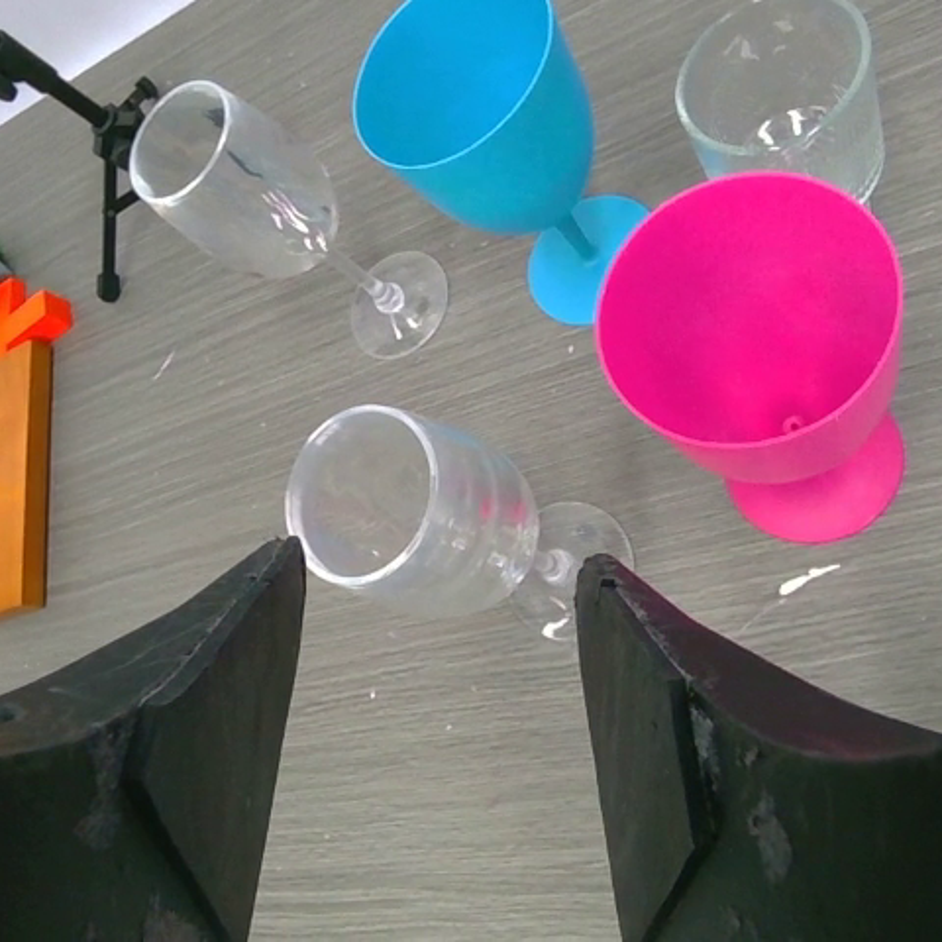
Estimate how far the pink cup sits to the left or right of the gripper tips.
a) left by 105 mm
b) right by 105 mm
b)

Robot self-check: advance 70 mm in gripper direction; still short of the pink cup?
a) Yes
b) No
a)

